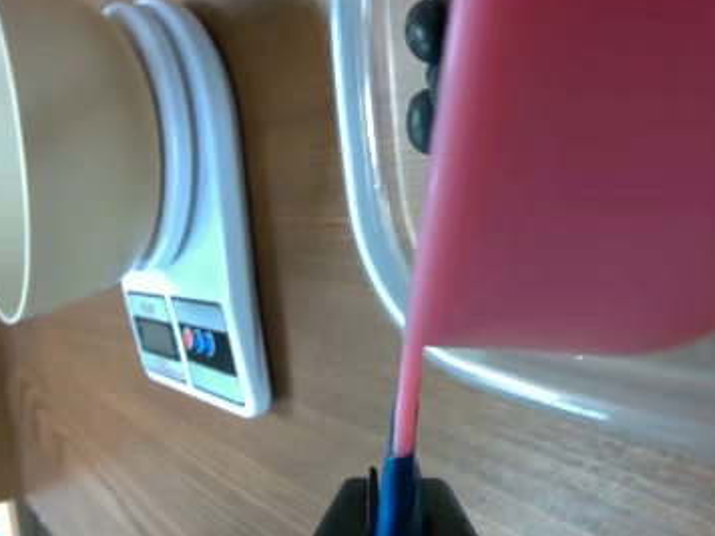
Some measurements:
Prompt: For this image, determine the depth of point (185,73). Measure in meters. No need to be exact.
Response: The depth is 0.31m.

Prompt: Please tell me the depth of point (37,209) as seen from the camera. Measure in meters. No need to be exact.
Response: Depth: 0.26m.

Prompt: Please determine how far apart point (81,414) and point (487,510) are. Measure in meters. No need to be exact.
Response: 0.56m

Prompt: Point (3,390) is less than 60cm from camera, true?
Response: no

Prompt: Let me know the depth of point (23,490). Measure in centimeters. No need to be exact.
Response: It's 105cm away.

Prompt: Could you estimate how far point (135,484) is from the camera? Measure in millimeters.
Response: Point (135,484) sits about 561mm away.

